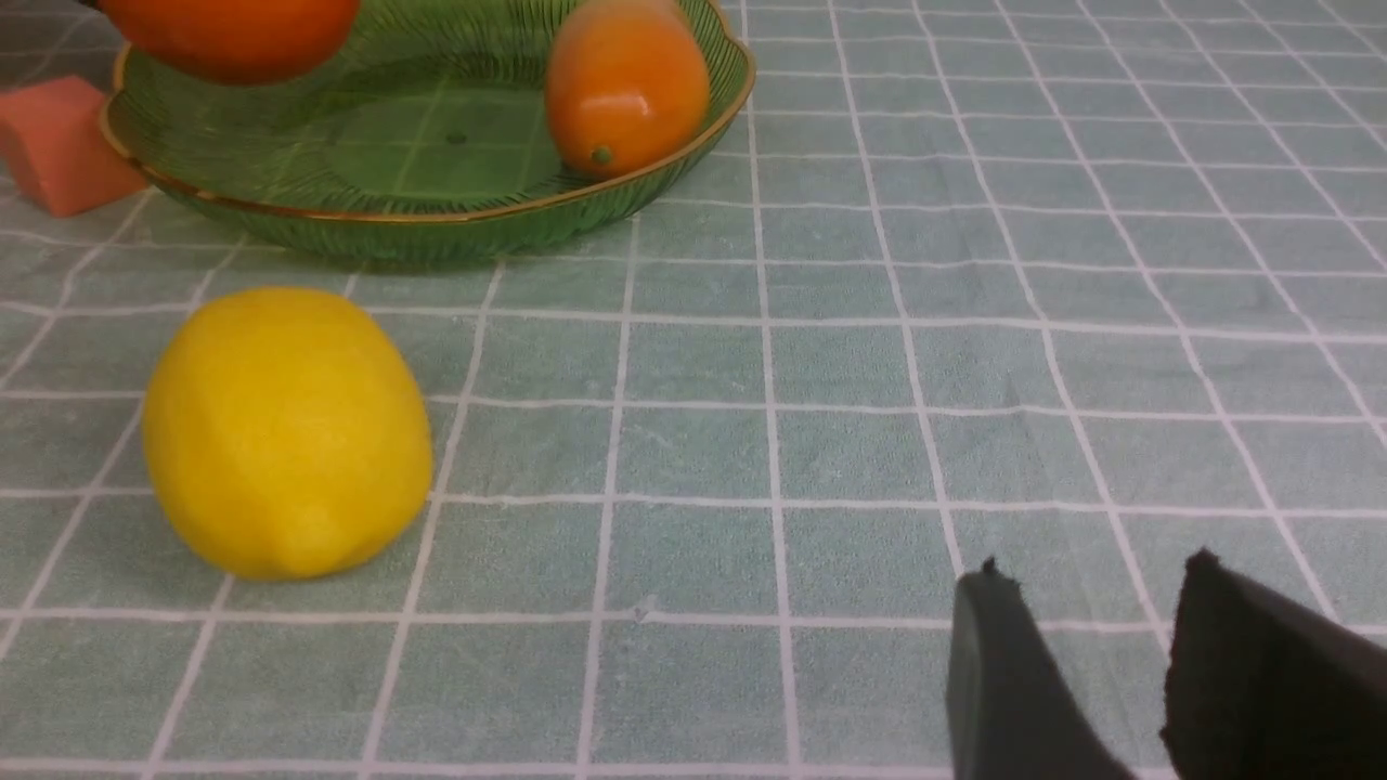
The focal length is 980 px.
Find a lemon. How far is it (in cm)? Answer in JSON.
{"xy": [286, 418], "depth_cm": 23.1}
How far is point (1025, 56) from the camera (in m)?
0.51
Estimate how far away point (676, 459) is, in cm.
29.4
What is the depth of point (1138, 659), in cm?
24.9
